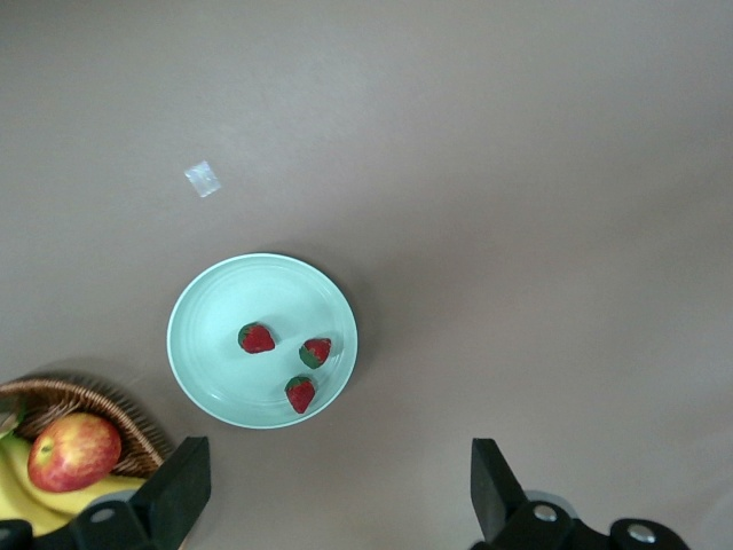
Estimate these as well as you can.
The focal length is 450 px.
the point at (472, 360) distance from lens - 53.7 centimetres
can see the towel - no
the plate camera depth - 48.2 centimetres
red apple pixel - (73, 450)
